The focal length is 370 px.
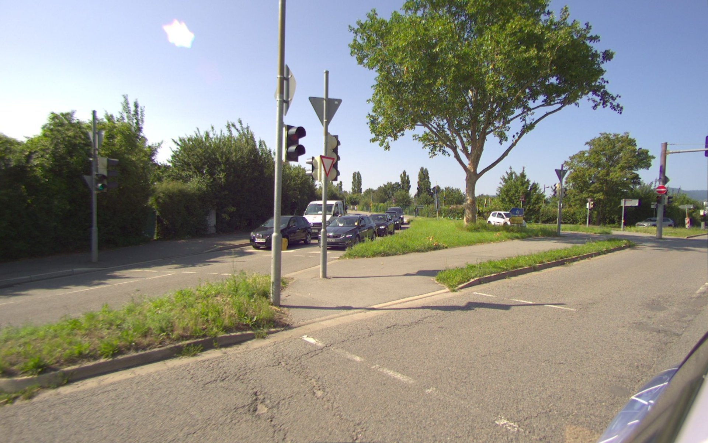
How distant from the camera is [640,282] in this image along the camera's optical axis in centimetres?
824

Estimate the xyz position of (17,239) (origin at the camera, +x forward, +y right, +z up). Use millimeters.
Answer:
(11673, -10568, -694)

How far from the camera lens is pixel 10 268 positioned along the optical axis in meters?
10.7

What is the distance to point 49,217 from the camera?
12.1 metres

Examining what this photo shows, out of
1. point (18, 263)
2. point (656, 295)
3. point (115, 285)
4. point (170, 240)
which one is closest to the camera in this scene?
point (656, 295)

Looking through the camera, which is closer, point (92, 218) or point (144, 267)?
point (144, 267)

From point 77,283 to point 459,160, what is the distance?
1935cm

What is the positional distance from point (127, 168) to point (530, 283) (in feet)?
47.9

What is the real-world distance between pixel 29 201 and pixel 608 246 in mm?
21856

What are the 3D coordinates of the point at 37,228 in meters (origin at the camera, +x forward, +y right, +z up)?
(12.12, -10.33, -0.36)

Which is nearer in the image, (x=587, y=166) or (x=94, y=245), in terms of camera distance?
(x=94, y=245)

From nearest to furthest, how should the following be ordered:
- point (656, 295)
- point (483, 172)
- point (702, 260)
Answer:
point (656, 295) → point (702, 260) → point (483, 172)

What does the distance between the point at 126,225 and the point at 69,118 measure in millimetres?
4533

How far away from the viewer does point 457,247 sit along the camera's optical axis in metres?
15.7

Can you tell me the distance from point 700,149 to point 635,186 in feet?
101

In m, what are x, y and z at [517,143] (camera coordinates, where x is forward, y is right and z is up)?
(21.66, 9.99, 4.21)

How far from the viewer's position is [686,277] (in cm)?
894

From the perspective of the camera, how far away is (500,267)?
369 inches

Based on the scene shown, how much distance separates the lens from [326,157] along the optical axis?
350 inches

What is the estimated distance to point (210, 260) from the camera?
13.0 m

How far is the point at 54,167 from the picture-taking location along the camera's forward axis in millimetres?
12172

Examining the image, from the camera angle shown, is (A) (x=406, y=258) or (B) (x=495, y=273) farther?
(A) (x=406, y=258)

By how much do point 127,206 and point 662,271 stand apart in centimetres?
1858
